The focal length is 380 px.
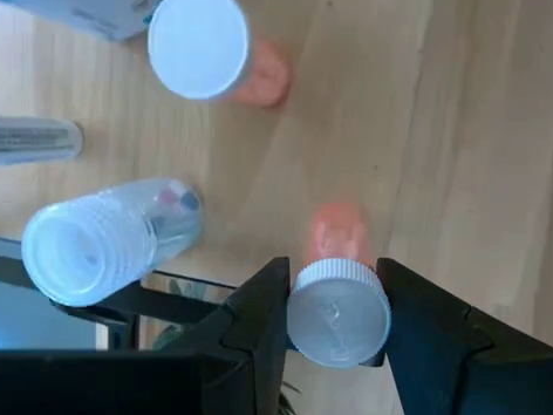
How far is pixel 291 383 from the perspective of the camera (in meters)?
0.346

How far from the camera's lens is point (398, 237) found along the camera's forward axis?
29.6 cm

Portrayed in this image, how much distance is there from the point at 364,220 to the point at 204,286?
0.078 metres

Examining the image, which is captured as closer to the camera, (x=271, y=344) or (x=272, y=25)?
(x=271, y=344)

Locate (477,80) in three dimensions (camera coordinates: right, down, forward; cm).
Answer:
(14.4, -9.1, 26.1)

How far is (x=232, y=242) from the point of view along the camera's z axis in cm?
16.7

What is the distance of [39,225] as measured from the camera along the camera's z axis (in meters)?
0.115

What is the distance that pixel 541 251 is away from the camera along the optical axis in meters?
0.272

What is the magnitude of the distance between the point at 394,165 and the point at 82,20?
0.122m

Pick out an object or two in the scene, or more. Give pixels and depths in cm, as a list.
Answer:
- small pink bottle (336,312): 8.4 cm

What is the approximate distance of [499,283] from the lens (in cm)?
28.4

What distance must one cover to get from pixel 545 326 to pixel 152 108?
1.050 feet

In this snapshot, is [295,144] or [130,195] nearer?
[130,195]

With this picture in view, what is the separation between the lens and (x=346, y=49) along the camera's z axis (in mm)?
141

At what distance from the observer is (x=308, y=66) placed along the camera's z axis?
14.5 cm

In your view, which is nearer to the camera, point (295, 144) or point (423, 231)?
point (295, 144)

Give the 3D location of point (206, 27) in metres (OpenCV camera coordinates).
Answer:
(-0.016, -0.042, 0.091)

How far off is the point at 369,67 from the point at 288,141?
4.2 centimetres
